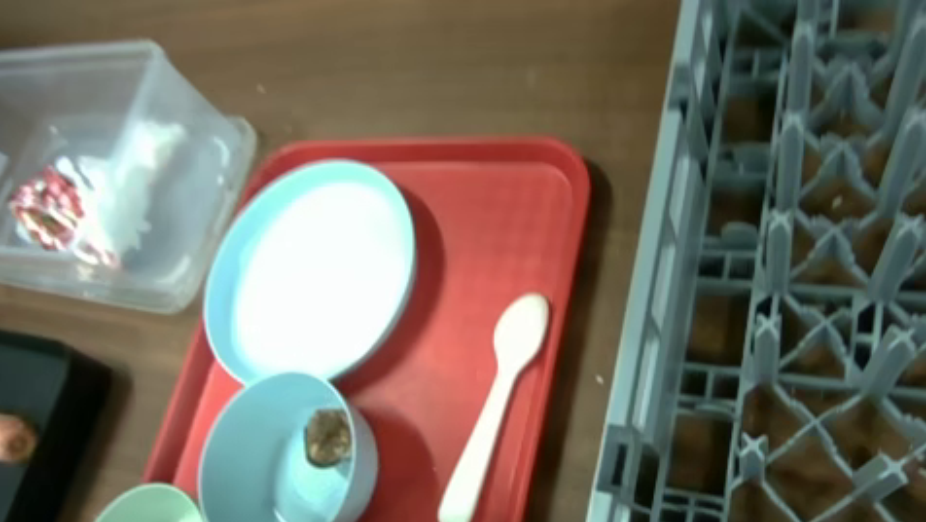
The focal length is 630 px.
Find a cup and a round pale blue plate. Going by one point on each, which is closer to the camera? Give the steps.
Cup: at (279, 503), depth: about 42.9 cm
Round pale blue plate: at (314, 265), depth: about 48.6 cm
Depths: 42.9 < 48.6
Closer to the camera: cup
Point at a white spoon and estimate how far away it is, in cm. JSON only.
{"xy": [526, 318], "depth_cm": 40.9}
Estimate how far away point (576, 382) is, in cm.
39.3
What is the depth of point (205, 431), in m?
0.48
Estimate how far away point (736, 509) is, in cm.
33.5
